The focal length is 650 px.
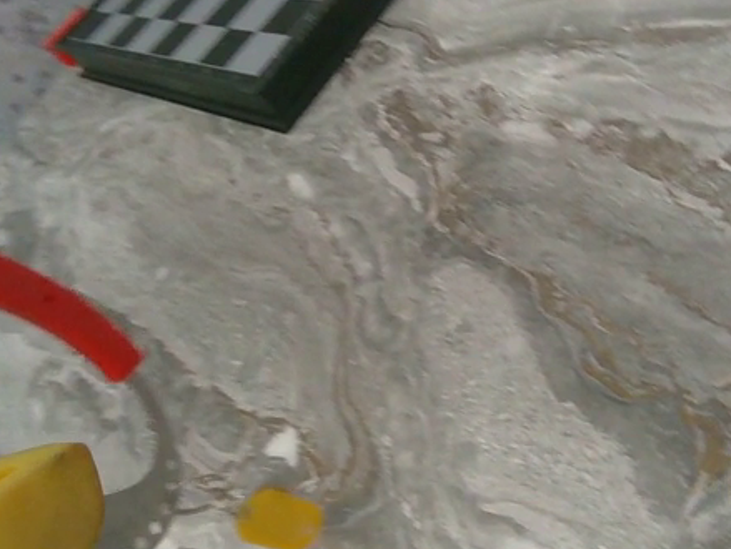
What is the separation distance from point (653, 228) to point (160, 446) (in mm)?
288

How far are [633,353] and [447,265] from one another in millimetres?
110

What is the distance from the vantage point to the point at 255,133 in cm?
49.8

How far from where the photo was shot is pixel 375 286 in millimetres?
366

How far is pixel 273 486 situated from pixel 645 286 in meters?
0.202

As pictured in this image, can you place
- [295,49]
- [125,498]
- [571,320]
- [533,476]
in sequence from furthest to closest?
1. [295,49]
2. [125,498]
3. [571,320]
4. [533,476]

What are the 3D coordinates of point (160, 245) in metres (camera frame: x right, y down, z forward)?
(-0.147, -0.022, 0.479)

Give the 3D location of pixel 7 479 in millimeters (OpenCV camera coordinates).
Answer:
(-44, 25, 85)

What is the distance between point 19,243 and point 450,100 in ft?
1.290

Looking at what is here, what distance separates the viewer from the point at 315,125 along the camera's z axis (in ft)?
1.540

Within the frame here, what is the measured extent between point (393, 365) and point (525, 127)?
0.161 metres

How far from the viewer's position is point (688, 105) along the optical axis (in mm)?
329

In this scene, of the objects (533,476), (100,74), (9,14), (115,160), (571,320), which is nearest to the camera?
(533,476)

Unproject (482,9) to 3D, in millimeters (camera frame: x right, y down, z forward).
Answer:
(84, -193, 454)

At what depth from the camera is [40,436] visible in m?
0.429

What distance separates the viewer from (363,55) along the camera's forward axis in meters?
0.489

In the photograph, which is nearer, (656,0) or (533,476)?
(533,476)

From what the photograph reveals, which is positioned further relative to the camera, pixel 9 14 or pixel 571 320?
pixel 9 14

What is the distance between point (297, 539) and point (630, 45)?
32.3cm

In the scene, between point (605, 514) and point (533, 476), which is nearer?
point (605, 514)

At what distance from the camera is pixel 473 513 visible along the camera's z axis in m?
0.277

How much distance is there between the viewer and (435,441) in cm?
30.2

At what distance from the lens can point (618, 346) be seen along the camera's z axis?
0.283m
